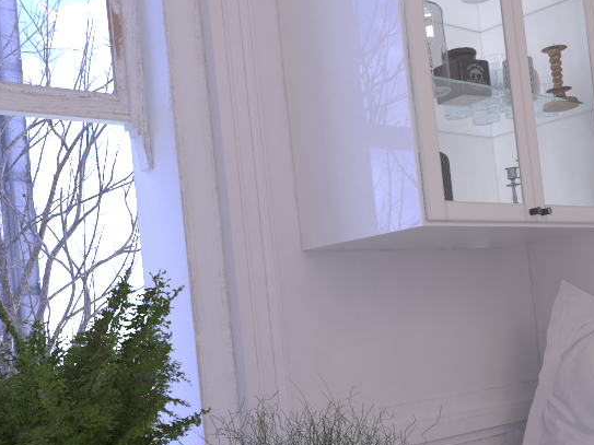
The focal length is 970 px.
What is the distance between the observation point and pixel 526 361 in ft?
9.50

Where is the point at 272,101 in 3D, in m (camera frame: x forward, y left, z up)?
(2.36, 0.06, 0.29)

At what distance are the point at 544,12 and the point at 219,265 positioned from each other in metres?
1.06

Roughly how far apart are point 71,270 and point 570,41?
1.71 metres

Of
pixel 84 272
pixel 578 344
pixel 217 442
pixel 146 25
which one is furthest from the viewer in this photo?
pixel 84 272

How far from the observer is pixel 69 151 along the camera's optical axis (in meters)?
3.48

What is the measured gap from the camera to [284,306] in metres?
2.28

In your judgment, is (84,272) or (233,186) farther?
(84,272)

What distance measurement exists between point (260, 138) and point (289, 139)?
106mm

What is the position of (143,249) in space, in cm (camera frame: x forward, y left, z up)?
(228, 36, -7)

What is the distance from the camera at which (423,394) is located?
256 cm

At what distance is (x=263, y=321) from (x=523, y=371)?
3.36ft

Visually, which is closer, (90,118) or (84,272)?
(90,118)

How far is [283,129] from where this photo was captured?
2370 mm

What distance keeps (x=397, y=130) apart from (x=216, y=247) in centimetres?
49

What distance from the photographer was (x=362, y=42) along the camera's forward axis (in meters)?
2.20

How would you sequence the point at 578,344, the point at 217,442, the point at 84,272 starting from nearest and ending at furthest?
the point at 217,442 < the point at 578,344 < the point at 84,272

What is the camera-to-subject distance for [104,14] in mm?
2256

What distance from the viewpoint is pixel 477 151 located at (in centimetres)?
222

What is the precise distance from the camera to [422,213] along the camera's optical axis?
207 cm

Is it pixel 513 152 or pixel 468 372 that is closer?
pixel 513 152

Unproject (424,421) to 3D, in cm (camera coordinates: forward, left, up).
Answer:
(252, -34, -52)

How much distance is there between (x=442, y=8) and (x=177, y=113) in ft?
2.10
